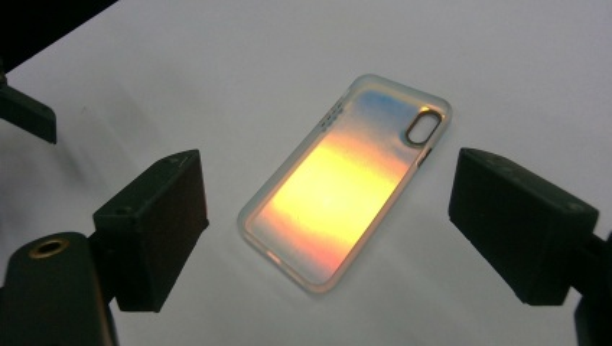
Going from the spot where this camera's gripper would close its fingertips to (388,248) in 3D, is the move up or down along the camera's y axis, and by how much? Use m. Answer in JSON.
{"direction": "down", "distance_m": 0.036}

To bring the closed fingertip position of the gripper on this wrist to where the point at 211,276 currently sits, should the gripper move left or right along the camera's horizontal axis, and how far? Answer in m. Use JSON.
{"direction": "left", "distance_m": 0.066}

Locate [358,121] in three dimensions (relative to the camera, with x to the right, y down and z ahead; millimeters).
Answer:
(38, -36, 224)

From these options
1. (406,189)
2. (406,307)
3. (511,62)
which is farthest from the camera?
(511,62)

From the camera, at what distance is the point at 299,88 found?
0.828 ft

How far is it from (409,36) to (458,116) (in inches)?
3.50

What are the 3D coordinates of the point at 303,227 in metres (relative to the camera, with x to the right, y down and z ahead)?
(-0.001, 0.033, 0.193)

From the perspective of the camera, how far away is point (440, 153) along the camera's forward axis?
198mm

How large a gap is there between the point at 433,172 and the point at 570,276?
0.13 m

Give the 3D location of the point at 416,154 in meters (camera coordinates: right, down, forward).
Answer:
(0.071, -0.011, 0.201)

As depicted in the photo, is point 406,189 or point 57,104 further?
point 57,104

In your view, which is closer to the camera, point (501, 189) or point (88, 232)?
point (501, 189)

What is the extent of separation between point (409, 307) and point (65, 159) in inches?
11.69

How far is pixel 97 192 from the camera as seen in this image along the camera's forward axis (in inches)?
9.63

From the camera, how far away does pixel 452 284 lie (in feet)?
0.52

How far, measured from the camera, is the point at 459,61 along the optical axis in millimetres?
232

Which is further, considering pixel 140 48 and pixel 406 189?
pixel 140 48

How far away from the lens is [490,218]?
86 mm

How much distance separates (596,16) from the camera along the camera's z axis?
22.5cm

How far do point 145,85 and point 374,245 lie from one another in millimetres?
259

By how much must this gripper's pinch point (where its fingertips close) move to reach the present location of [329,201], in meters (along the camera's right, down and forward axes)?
(0.006, 0.011, 0.086)

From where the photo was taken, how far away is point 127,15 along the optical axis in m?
0.37

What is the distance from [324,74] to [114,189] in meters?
0.19

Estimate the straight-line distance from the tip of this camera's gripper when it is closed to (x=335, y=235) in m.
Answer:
0.08

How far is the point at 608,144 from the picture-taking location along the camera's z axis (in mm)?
178

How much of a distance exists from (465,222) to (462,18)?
226 mm

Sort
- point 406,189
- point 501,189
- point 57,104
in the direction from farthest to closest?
point 57,104 > point 406,189 > point 501,189
